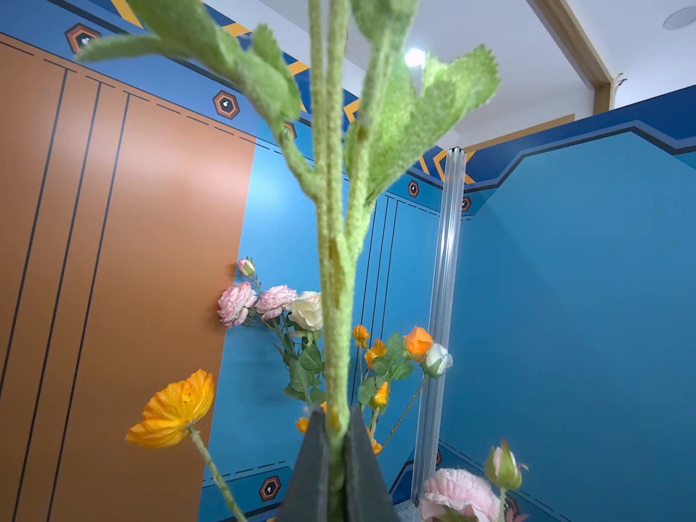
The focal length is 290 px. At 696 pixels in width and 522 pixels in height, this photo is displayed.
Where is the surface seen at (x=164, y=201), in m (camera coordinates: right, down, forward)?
(-0.302, -0.092, 0.466)

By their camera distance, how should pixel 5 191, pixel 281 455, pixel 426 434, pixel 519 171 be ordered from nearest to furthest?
pixel 5 191 < pixel 281 455 < pixel 519 171 < pixel 426 434

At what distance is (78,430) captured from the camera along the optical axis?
1.360ft

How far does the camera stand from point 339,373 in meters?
0.077

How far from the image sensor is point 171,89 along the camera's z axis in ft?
1.529

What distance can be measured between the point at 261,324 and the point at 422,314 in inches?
19.12

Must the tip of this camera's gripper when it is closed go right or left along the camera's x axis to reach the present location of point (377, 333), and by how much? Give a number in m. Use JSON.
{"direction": "right", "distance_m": 0.080}

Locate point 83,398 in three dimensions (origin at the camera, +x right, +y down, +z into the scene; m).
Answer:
(-0.389, 0.189, 0.415)

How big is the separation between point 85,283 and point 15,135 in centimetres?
20.1

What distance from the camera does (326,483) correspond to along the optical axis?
0.063 m

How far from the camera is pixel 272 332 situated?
58.9 cm

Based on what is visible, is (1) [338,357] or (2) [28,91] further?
(2) [28,91]

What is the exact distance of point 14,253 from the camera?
36.7 cm

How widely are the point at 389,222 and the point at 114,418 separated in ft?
2.164

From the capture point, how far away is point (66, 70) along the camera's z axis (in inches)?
15.32

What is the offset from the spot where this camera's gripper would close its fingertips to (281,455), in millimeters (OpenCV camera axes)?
(-135, 329, 513)

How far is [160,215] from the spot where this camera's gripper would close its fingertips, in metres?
0.491

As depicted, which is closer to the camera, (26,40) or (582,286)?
(26,40)

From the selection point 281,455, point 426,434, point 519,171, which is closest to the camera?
point 281,455

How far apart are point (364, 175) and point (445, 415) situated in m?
0.906

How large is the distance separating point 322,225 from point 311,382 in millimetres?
470

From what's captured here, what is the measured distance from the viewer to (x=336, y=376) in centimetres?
7.7

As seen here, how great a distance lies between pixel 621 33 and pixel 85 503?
2.767m

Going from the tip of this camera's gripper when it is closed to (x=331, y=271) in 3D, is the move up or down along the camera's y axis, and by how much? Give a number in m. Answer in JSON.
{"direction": "up", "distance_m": 0.047}

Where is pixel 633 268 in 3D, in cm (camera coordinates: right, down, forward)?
(53.4, 1.3, 57.1)

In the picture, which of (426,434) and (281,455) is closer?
(281,455)

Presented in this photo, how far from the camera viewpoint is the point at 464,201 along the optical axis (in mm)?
877
